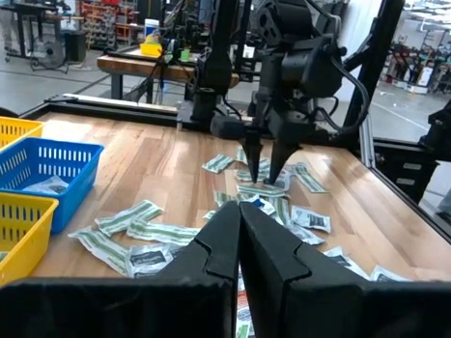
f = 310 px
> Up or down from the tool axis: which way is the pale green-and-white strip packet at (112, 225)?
down
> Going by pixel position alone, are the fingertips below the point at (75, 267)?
no
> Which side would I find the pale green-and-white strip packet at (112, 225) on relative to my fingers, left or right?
left
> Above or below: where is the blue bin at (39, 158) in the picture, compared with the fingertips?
above
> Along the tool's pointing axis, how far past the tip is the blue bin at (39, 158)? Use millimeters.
approximately 331 millimeters
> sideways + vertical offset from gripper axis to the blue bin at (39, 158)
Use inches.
10.2 inches to the left, 3.4 inches down
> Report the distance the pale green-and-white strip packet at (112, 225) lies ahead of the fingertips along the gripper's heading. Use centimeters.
approximately 23.4 centimeters
